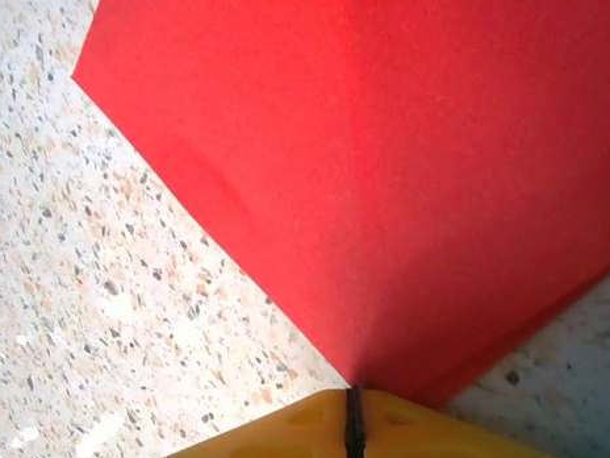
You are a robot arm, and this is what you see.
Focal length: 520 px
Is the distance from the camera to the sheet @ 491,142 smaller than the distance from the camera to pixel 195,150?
Yes
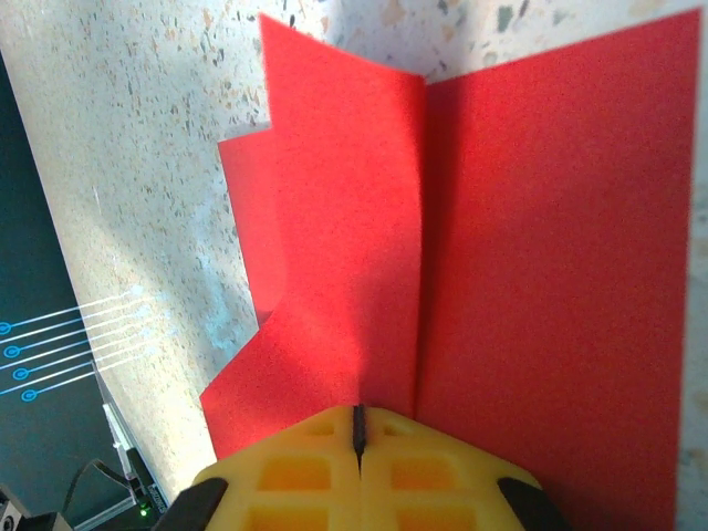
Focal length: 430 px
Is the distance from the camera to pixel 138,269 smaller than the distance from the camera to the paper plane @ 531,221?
No
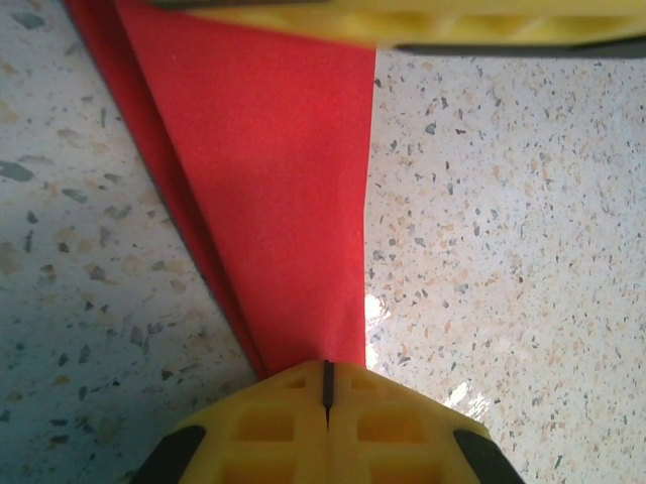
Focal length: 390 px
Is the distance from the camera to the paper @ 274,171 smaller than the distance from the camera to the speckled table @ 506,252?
Yes
